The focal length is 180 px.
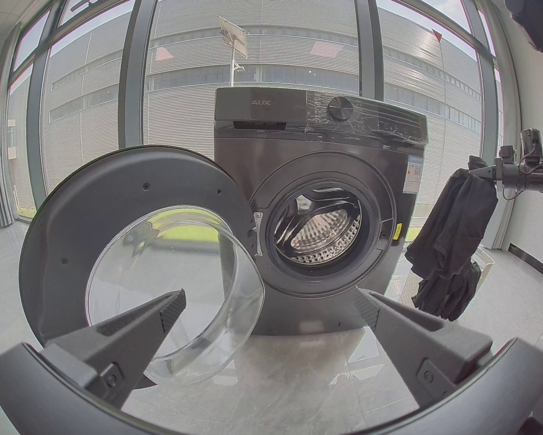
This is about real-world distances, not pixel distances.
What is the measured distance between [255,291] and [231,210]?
0.533 ft

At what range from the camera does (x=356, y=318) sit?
63.6 centimetres

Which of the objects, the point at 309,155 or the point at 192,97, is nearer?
the point at 309,155

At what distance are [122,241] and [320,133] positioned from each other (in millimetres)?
425

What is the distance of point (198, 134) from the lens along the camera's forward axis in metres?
0.978

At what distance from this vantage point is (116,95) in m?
0.753

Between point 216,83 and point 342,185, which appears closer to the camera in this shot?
point 342,185

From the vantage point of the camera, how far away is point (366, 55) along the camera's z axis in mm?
736

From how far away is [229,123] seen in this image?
0.369 meters

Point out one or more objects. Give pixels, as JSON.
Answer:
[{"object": "open door", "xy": [141, 248]}]

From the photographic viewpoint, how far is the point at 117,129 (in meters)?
0.846

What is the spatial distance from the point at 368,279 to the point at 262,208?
43.5 cm

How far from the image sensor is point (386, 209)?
472mm

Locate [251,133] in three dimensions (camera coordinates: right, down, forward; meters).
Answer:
(-0.045, -0.193, 0.383)

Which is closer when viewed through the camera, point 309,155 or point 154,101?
point 309,155

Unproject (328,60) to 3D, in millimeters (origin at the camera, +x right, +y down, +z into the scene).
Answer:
(350, -929, 811)

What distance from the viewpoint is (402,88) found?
834mm

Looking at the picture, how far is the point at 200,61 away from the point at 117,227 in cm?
118.7
